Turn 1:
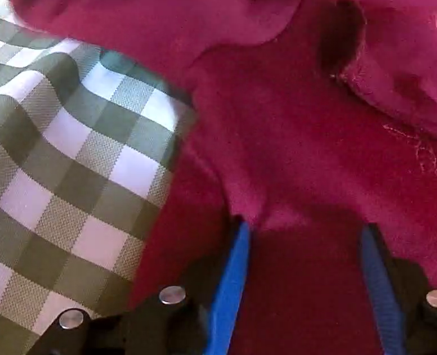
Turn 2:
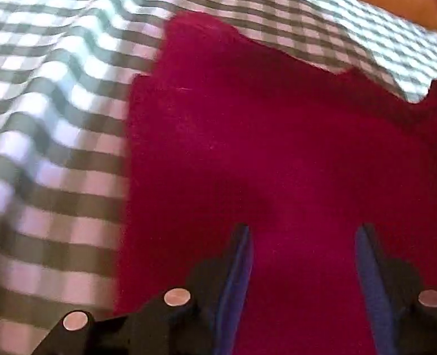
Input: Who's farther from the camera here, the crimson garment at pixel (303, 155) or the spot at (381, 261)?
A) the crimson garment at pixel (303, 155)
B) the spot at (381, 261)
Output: A)
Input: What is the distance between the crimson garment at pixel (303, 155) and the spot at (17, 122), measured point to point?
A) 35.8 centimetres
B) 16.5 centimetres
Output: B)
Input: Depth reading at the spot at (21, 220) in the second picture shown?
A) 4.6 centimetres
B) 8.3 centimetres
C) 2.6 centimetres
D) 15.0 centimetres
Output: D)
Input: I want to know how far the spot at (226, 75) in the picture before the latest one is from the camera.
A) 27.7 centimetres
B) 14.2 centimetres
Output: B)
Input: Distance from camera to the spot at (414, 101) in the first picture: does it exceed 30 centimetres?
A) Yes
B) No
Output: B)
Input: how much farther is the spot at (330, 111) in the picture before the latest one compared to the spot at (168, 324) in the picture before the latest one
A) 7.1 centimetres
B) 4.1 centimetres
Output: A)
